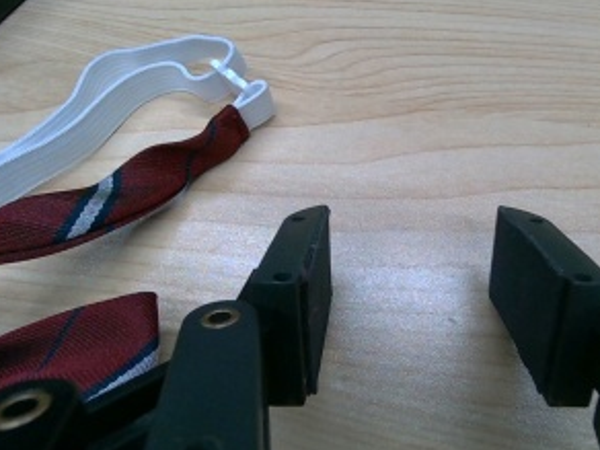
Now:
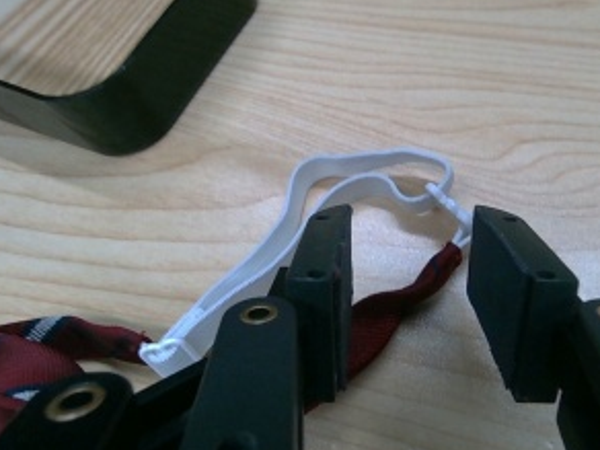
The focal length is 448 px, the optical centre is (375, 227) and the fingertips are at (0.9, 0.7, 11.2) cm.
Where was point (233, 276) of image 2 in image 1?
[11, 152]
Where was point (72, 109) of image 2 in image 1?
out of view
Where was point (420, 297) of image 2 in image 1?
[207, 160]
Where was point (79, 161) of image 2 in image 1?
out of view
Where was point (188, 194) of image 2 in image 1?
out of view
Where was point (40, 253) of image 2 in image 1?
out of view
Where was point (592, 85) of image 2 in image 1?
out of view
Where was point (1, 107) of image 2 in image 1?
out of view
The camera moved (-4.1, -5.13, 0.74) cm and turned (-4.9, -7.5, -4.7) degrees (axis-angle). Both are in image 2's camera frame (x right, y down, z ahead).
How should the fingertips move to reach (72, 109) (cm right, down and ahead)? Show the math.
In image 1: out of view, so can't triangulate
Depth by eye: about 13.1 cm
Right of the camera = (x - centre x) * depth / focal length = (72 - 375) * 13.1 / 448 = -8.9 cm
Down from the camera = (y - centre y) * depth / focal length = (109 - 227) * 13.1 / 448 = -3.5 cm
Offset = (right, down, depth) - fingertips = (-8.9, -3.5, 13.1) - (0.9, 0.7, 11.2) = (-9.8, -4.2, 1.9) cm
Between the fingers? no
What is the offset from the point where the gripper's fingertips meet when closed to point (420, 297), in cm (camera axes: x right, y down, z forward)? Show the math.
In image 1: (207, 160)
Lens distortion: small
Without the rotation = (207, 160) rotated by (4.9, 7.5, 4.7) degrees = (276, 113)
Shift in y = 113 - 297 = -184 px
Pixels from centre = 113 - 227 = -114 px
Depth = (focal length * move down - pixels from centre * move ahead) / shift = (448 * (-5.13) - (-114) * 0.74) / (-184) = (-2298.24 - (-84.36)) / (-184) = -2213.88 / (-184) = 12.0 cm
Right of the camera = (x - centre x) * depth / focal length = (420 - 375) * 12.0 / 448 = 1.2 cm
Down from the camera = (y - centre y) * depth / focal length = (297 - 227) * 12.0 / 448 = 1.9 cm
Offset = (right, down, depth) - fingertips = (1.2, 1.9, 12.0) - (0.9, 0.7, 11.2) = (0.3, 1.2, 0.8) cm
Between the fingers? maybe
